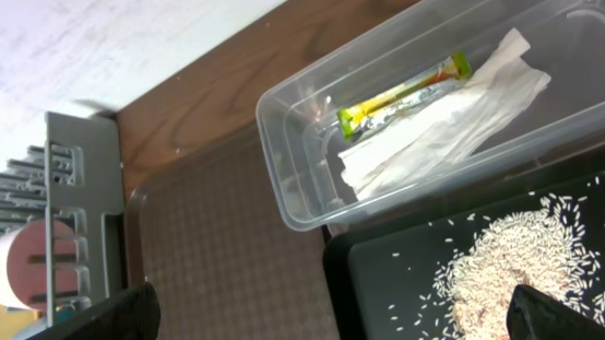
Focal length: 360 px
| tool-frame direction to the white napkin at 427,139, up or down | down |
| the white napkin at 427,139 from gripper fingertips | 0.274 meters |
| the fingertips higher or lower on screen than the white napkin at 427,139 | lower |
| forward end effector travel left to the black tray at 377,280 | 0.210 meters |
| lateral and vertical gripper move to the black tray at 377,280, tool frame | right by 0.047 meters / down by 0.161 meters |
